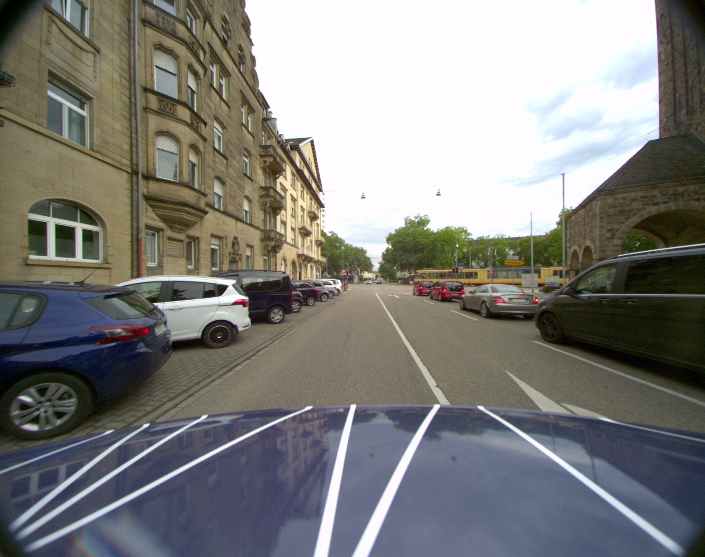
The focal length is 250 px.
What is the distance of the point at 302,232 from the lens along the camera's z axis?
1302 inches

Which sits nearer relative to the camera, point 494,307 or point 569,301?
point 569,301

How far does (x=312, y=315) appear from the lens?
11817 mm

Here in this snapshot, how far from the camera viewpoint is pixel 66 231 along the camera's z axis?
8.95 m

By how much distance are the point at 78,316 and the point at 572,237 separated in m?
28.1

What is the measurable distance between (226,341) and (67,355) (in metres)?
3.10

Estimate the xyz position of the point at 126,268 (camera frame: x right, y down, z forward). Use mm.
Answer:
(-8634, -484, 9406)

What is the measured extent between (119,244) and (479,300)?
45.2 ft

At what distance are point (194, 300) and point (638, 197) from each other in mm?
23210

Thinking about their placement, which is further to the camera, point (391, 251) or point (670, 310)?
point (391, 251)

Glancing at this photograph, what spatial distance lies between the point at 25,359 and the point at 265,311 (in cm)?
594

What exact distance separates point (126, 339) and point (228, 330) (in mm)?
3255

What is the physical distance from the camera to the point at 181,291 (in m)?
5.13

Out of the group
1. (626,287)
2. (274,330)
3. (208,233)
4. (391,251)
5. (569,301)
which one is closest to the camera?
(626,287)

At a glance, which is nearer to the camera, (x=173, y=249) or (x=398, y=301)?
(x=173, y=249)

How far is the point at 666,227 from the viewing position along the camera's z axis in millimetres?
17084

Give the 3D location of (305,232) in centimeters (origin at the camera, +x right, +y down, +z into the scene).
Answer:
(-649, -650, 3333)

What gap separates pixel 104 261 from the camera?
8694 mm

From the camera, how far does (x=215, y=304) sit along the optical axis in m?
5.47

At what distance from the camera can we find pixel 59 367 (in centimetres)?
233

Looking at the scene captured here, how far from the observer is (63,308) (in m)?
2.56

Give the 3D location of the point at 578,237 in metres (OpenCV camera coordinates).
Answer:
(17.56, -3.46, 19.37)

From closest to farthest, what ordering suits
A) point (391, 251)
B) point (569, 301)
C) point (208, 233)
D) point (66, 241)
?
point (569, 301) → point (66, 241) → point (208, 233) → point (391, 251)
